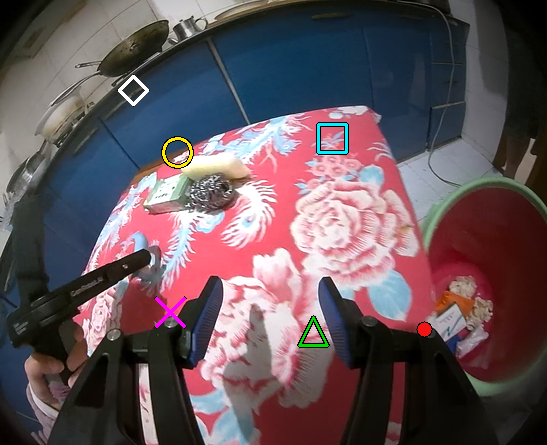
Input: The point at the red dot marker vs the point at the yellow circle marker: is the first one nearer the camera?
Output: yes
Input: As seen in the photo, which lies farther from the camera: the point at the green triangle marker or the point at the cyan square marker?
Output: point at the cyan square marker
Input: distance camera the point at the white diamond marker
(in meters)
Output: 0.394
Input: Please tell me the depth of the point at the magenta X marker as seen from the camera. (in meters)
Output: 0.188
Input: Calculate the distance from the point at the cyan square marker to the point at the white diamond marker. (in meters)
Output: 0.549
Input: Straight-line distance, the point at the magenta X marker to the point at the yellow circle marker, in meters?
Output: 0.379
